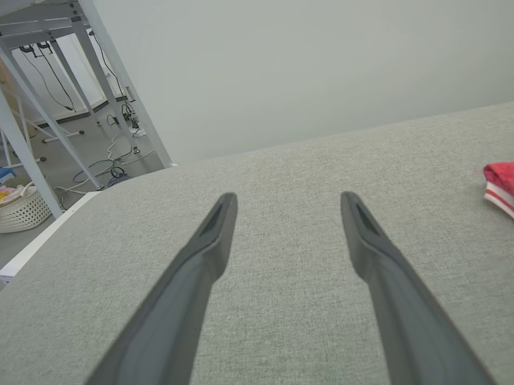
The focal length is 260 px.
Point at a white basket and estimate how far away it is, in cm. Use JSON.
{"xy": [15, 214], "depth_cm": 101.4}
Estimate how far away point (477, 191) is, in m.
0.23
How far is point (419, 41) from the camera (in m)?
0.53
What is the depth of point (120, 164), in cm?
144.4
